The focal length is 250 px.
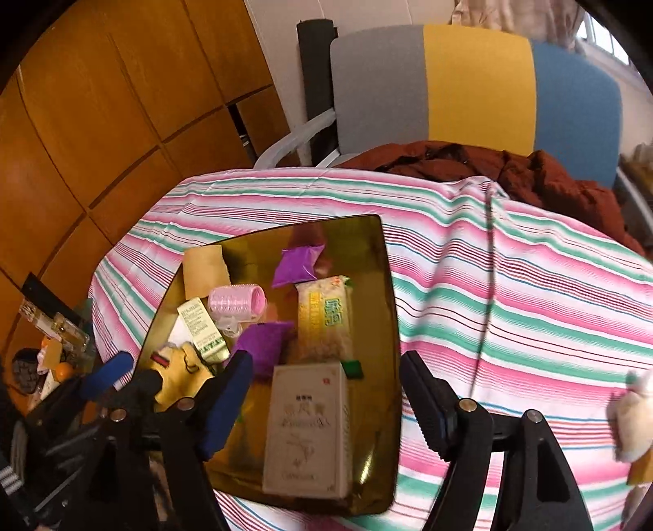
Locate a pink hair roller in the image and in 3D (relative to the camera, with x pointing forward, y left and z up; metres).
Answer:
(237, 302), at (0.264, 0.097, -0.019)

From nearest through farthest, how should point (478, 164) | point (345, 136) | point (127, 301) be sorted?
point (127, 301)
point (478, 164)
point (345, 136)

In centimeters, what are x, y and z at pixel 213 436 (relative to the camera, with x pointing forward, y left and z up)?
(6.7, 3.8, -5.1)

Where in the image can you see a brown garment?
(490,163)

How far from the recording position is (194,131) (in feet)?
2.670

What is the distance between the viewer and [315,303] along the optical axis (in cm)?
24.8

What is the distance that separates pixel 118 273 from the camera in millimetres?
479

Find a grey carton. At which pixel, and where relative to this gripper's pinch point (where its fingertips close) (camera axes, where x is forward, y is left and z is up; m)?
[308,425], offset (0.014, 0.012, -0.053)

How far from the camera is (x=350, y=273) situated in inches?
11.47

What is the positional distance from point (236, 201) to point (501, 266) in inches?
19.30

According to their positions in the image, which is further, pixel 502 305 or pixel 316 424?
pixel 502 305

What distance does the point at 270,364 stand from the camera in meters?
0.215

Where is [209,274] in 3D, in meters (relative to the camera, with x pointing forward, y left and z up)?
(0.300, 0.150, 0.014)

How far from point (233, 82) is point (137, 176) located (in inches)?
25.78

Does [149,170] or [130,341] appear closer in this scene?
[130,341]

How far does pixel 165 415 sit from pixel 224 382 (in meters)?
0.029

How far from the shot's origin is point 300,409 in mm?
152

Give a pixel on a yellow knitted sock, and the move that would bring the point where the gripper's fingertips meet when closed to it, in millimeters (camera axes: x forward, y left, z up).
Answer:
[184,374], offset (65, 131, -45)

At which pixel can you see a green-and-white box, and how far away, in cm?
(202, 329), 23.7 cm

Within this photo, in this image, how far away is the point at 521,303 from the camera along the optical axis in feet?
0.692

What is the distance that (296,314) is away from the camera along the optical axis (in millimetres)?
274

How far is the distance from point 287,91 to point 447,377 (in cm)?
152.8

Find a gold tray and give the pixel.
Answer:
[390,311]
